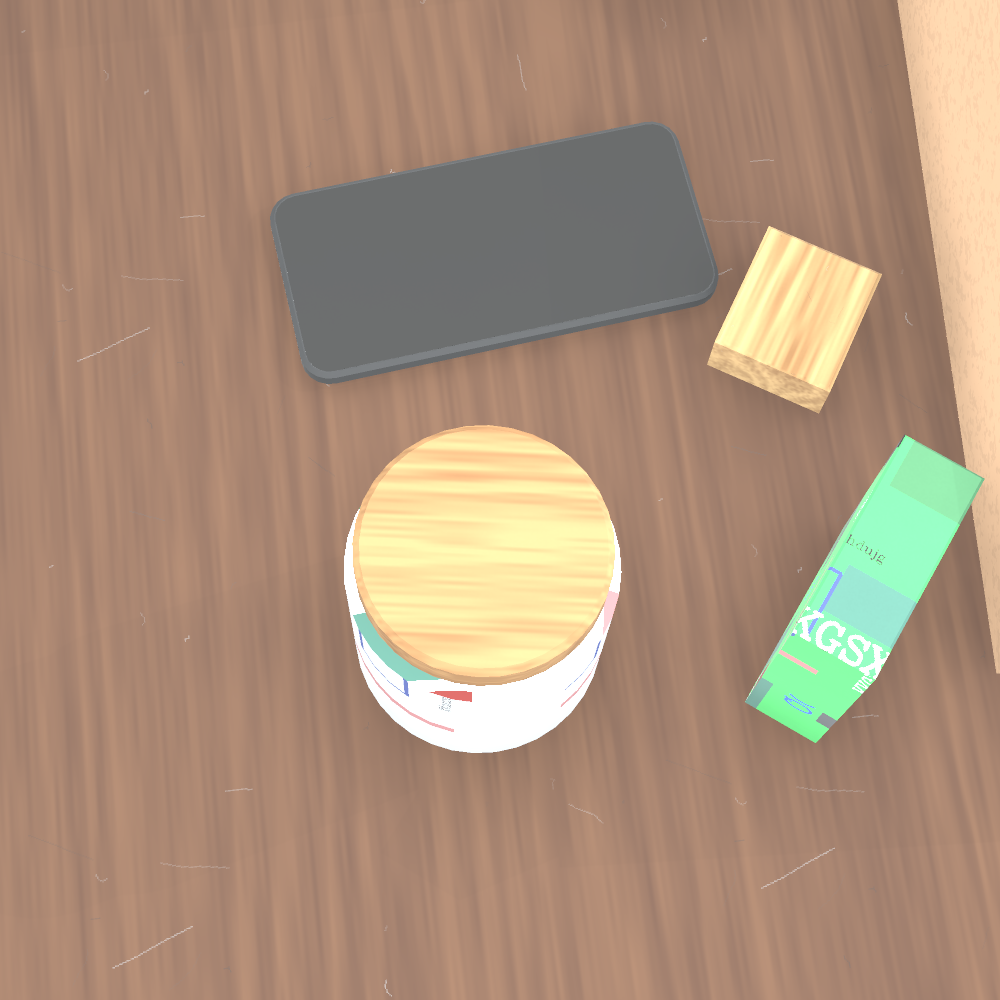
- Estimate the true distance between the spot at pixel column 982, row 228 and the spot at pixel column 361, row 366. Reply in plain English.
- Roughly 212 millimetres.
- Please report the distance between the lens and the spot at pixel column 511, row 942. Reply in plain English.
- About 604 millimetres.
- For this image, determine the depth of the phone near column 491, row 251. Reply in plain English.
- The depth is 671 millimetres.
